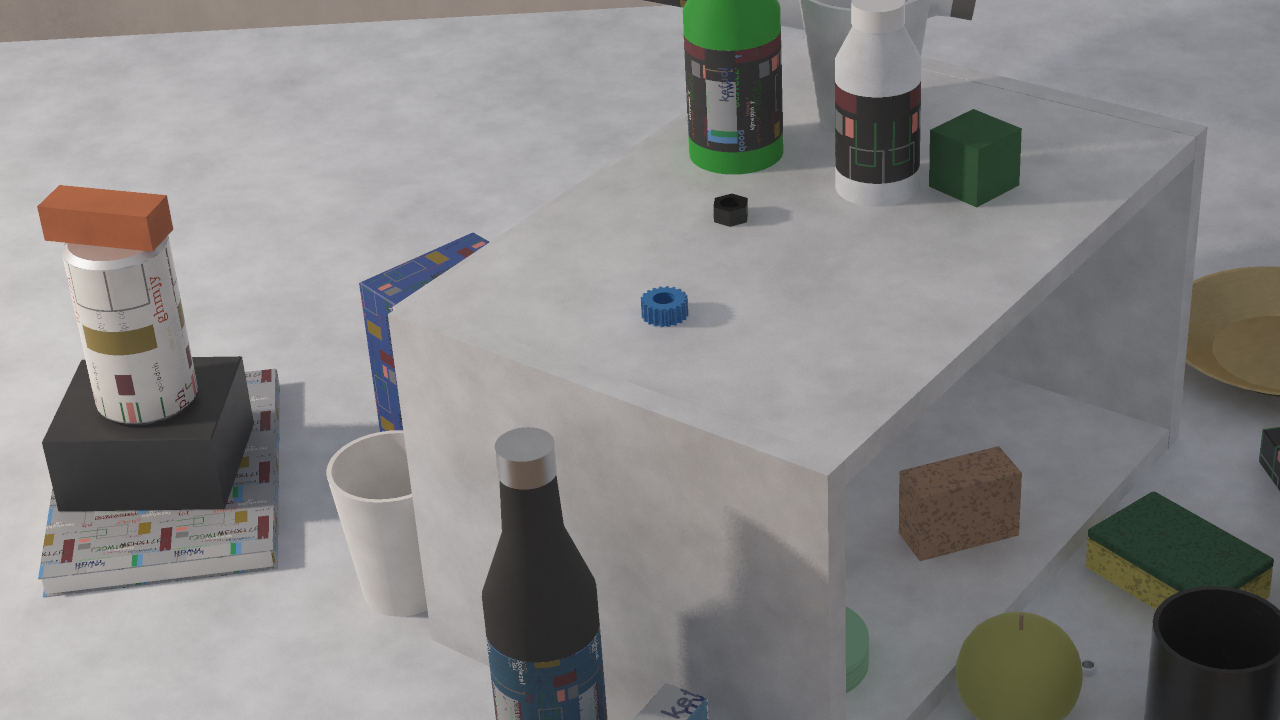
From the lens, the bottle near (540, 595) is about 1.1m away.
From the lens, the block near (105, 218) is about 1.4m away.
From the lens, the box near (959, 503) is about 1.3m away.
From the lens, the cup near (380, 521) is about 1.3m away.
